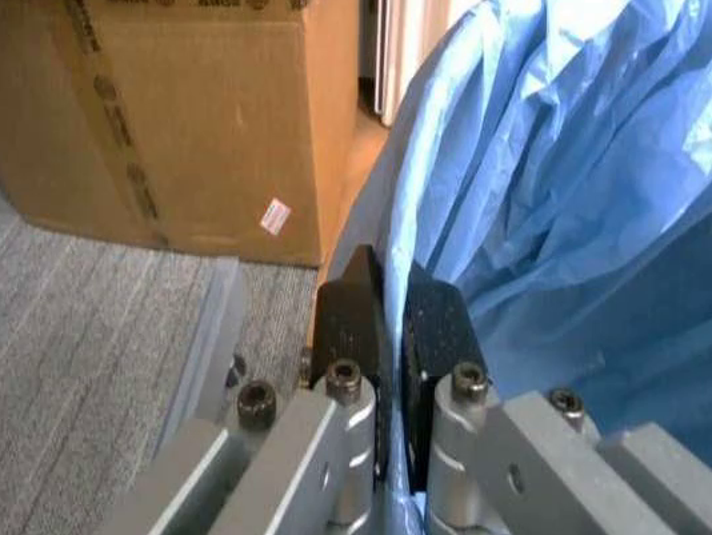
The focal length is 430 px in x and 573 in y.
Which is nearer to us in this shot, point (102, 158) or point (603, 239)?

point (603, 239)

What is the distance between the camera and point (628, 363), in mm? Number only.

245

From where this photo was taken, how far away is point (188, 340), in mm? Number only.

607

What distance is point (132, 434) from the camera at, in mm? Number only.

531

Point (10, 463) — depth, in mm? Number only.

505

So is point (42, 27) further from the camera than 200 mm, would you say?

Yes.

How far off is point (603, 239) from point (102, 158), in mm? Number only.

625

